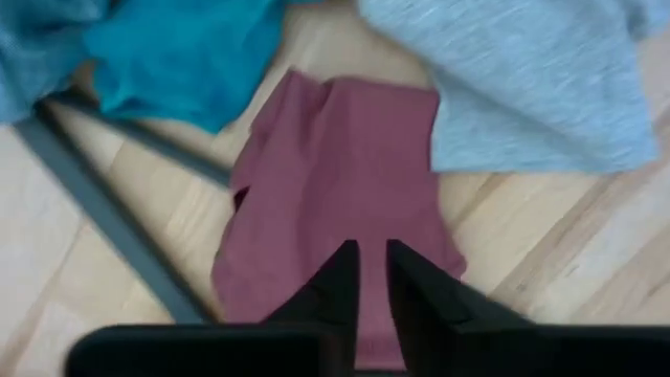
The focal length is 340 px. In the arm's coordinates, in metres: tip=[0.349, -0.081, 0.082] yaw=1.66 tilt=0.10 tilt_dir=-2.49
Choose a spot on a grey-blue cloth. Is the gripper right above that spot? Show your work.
Grey-blue cloth: pixel (531, 59)
Where the gripper would land: (365, 194)
Error right in the image: about 0.074 m
Error up in the image: about 0.066 m
Image right, in the arm's axes = (cos(yaw), sin(yaw)) = (cos(1.66), sin(1.66)) = (-0.089, 0.996)
Image up, in the arm's axes = (-sin(yaw), cos(yaw)) = (-0.996, -0.089)
Move = error right * image right + error up * image up = 0.074 * (-0.089, 0.996) + 0.066 * (-0.996, -0.089) = (-0.072, 0.068) m
Goal = tip + move = (0.349, -0.081) + (-0.072, 0.068) = (0.277, -0.013) m
Length of the move = sqrt((-0.072)^2 + 0.068^2) = 0.099 m
Lined up (within 0.02 m)? 0.099 >= 0.02, so no
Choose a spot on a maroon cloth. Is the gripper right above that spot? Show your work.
Maroon cloth: pixel (331, 169)
Where the gripper would land: (365, 194)
Error right in the image: about -0.017 m
Error up in the image: about 0.016 m
Image right, in the arm's axes = (cos(yaw), sin(yaw)) = (cos(1.66), sin(1.66)) = (-0.089, 0.996)
Image up, in the arm's axes = (-sin(yaw), cos(yaw)) = (-0.996, -0.089)
Move = error right * image right + error up * image up = -0.017 * (-0.089, 0.996) + 0.016 * (-0.996, -0.089) = (-0.014, -0.018) m
Goal = tip + move = (0.349, -0.081) + (-0.014, -0.018) = (0.335, -0.099) m
Length of the move = sqrt((-0.014)^2 + (-0.018)^2) = 0.023 m
Lined up (within 0.02 m)? 0.023 >= 0.02, so no
